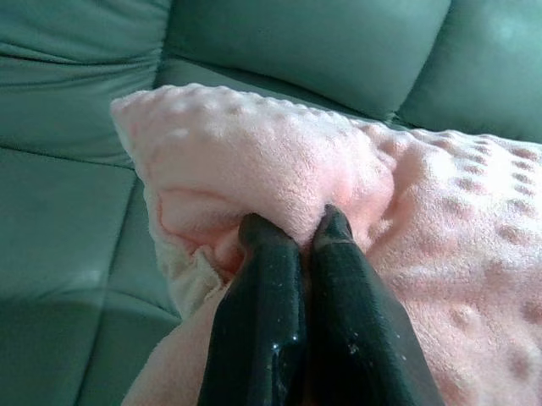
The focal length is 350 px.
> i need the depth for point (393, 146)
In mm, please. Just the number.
154
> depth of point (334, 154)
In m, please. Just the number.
0.109
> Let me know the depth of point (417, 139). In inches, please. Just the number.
6.4
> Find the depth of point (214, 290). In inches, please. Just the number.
4.2
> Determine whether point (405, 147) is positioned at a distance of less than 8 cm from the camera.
no
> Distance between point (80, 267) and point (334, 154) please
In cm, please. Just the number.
47.7
